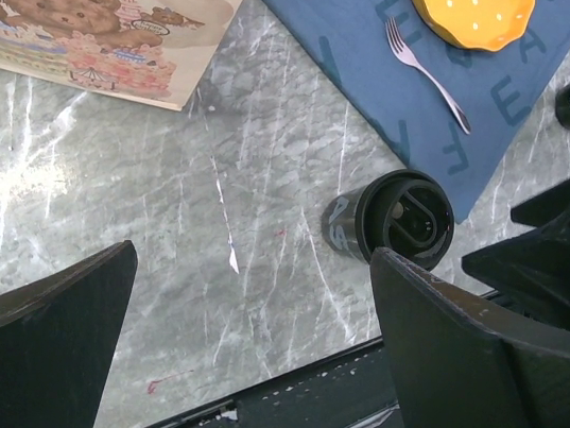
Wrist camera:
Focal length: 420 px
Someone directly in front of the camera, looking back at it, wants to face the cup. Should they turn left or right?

left

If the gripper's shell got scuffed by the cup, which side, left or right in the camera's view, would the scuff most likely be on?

right

